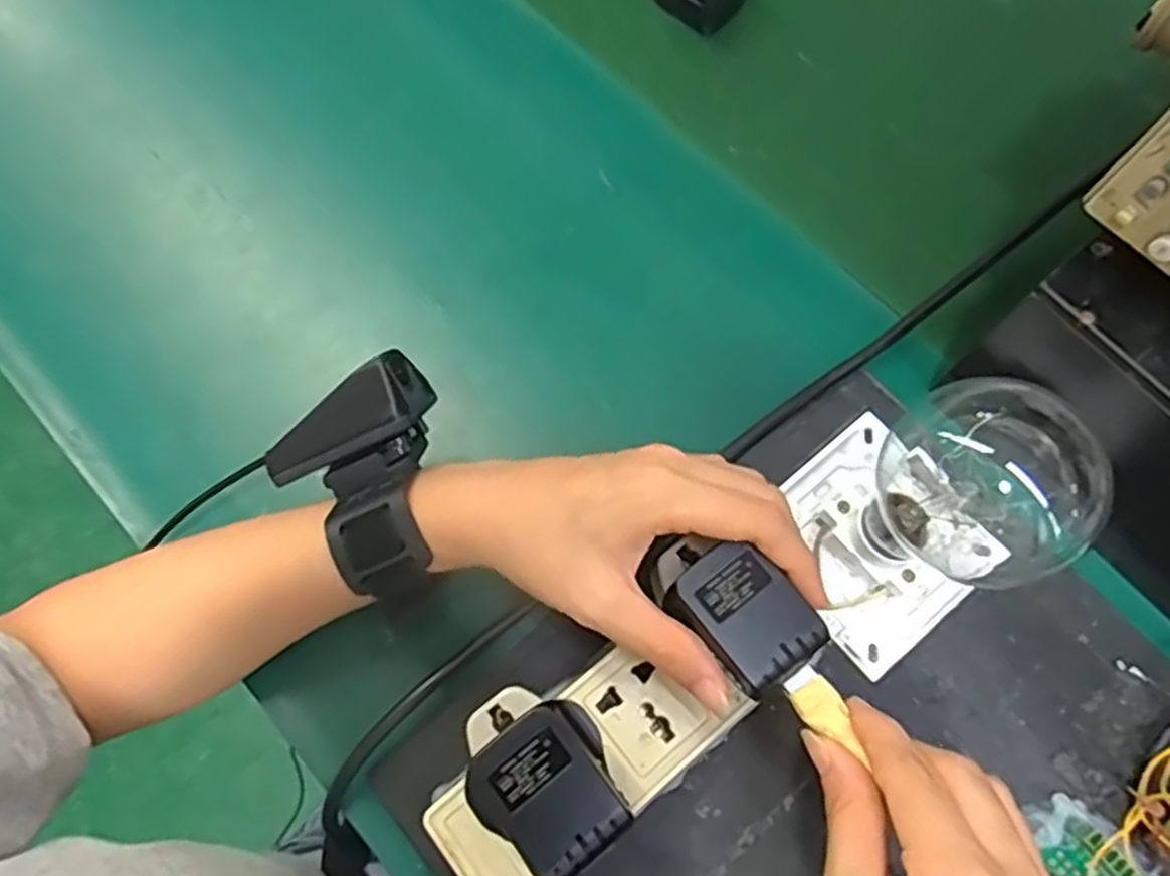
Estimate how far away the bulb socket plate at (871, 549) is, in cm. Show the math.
Edges: (817, 452), (917, 643)
Physical size ≈ 9.3 cm
Size in pixels = √((917 - 817)² + (643 - 452)²) = 216 px
Focal length ≈ 790 px
Distance from the camera = focal length × physical size / size in pixels = 790 × 9.3 / 216 = 34.0 cm
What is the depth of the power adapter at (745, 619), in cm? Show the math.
Edges: (667, 538), (798, 670)
Physical size ≈ 6.6 cm
Size in pixels = √((798 - 667)² + (670 - 538)²) = 186 px
Distance from the camera = focal length × physical size / size in pixels = 790 × 6.6 / 186 = 28.0 cm
